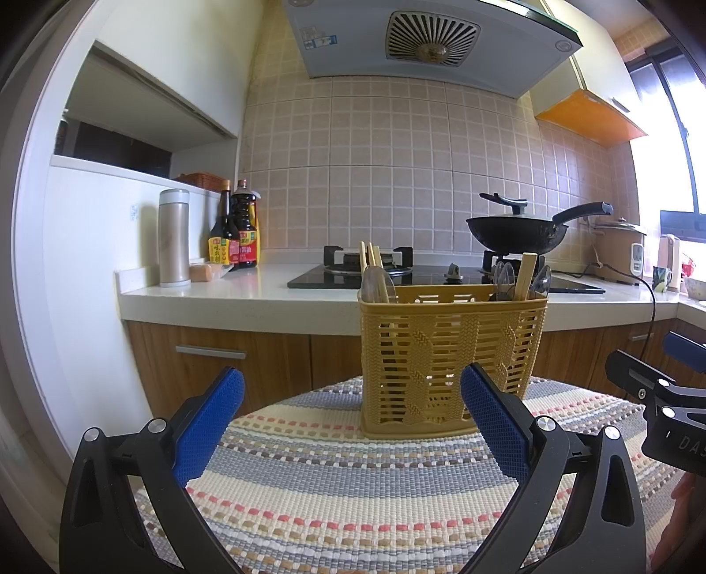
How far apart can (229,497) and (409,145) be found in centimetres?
106.4

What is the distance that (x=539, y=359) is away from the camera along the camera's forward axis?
1.317 feet

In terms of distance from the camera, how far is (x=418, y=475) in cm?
19.9

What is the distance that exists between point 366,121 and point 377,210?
0.356 meters

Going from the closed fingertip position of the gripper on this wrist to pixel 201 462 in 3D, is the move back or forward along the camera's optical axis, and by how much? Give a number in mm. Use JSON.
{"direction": "back", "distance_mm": 65}

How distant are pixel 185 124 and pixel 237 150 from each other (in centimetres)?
25.3

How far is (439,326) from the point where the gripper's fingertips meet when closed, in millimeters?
116

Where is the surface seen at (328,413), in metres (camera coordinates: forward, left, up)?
(0.297, 0.028, -0.142)

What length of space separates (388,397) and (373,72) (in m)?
1.117

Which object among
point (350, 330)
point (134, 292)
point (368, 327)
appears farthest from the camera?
point (134, 292)

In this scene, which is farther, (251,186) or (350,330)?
(251,186)

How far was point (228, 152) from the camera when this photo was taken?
87.1cm

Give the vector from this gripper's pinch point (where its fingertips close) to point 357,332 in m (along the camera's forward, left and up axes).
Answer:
(0.248, -0.007, -0.021)

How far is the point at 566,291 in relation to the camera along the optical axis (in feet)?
1.500

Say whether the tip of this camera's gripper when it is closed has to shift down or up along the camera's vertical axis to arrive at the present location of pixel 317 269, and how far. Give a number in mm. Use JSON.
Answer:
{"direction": "up", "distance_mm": 96}

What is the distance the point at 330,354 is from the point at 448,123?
3.148ft

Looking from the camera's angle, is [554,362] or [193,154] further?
[193,154]

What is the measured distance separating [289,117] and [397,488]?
3.682ft

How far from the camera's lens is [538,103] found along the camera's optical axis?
75.3cm

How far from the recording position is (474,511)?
0.485 ft

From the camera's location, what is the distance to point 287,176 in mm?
917

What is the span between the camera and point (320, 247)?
965 millimetres

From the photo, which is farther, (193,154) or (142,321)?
(193,154)

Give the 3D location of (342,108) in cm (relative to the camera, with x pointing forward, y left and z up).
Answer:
(85.9, 3.8, 70.1)

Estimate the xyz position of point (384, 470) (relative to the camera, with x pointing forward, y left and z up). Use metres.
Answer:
(0.209, -0.030, -0.162)

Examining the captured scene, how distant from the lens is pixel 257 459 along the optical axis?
0.715ft

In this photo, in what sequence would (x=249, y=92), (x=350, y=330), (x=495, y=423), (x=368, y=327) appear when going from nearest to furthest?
(x=495, y=423) → (x=368, y=327) → (x=350, y=330) → (x=249, y=92)
